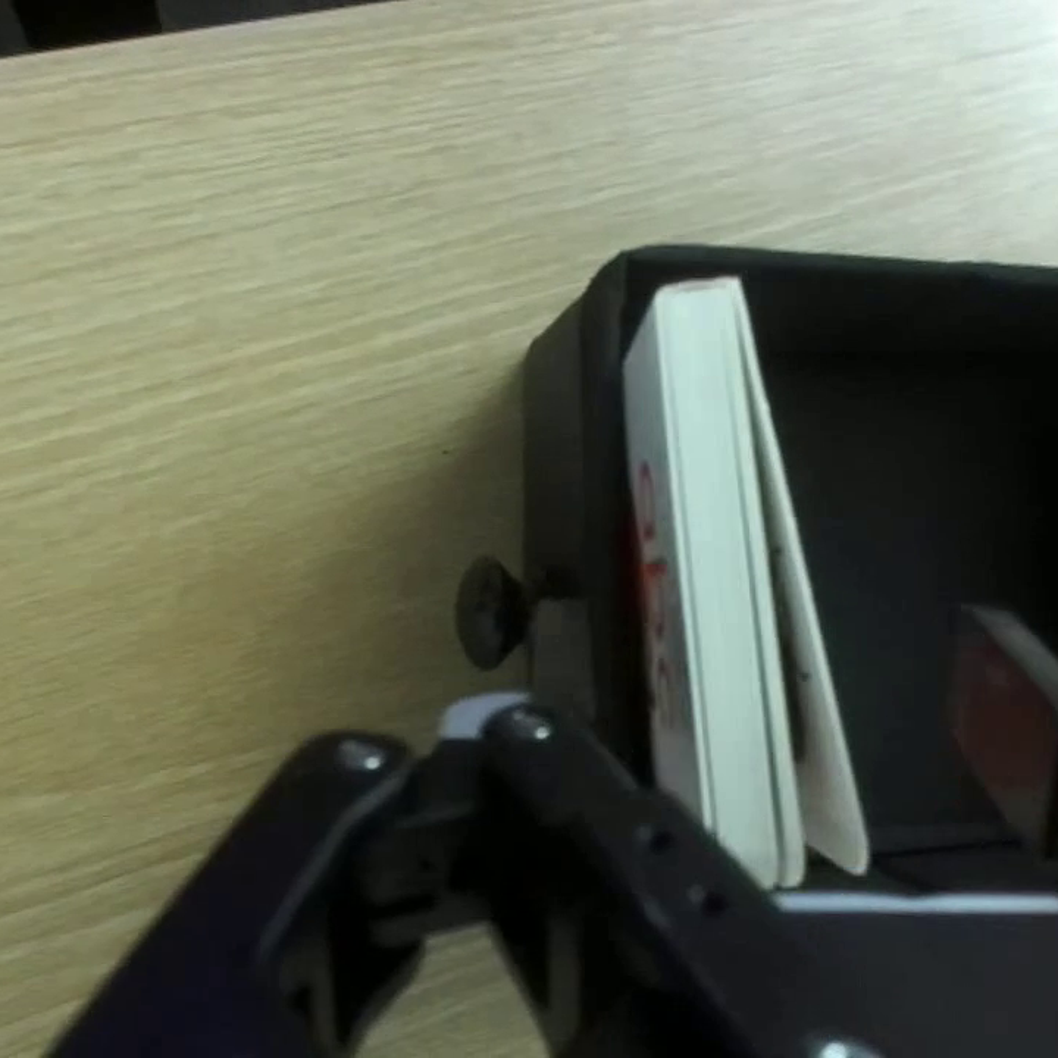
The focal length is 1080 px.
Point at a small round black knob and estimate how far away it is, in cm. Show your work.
Pixel: (490, 600)
Edges: (492, 559), (492, 669)
Apparent span = 669 - 559 = 110 px
True span ≈ 2.2 cm
Distance = focal length × true span / apparent span = 1080 × 2.2 / 110 = 21.6 cm
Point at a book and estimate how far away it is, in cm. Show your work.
Pixel: (751, 758)
Edges: (644, 606), (805, 570)
Apparent span = √((805 - 644)² + (606 - 570)²) = 165 px
True span ≈ 2.6 cm
Distance = focal length × true span / apparent span = 1080 × 2.6 / 165 = 17.0 cm
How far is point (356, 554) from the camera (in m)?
0.251
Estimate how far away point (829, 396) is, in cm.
28.1
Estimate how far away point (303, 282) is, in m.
0.253
